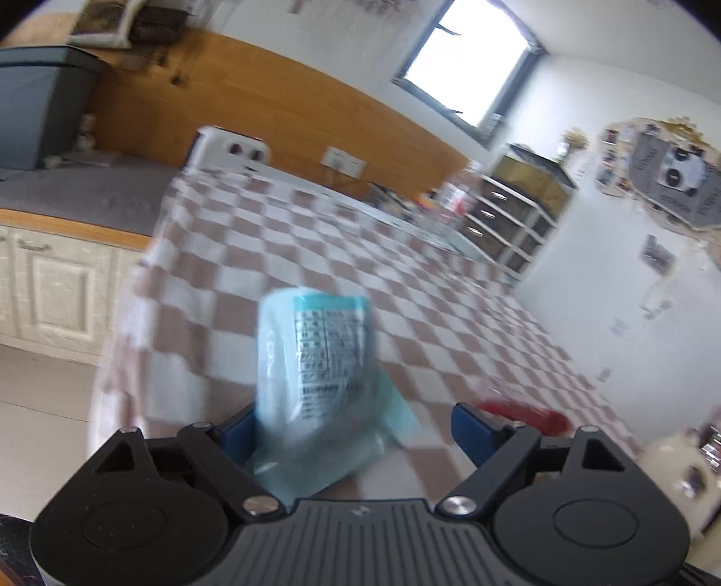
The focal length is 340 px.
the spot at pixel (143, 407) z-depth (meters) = 0.12
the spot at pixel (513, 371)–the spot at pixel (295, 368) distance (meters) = 0.35
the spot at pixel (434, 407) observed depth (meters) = 0.25
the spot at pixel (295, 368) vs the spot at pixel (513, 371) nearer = spot at pixel (295, 368)
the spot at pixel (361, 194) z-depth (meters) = 1.44
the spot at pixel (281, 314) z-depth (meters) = 0.14
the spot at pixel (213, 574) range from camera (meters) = 0.04
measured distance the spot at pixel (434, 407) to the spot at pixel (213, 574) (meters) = 0.22
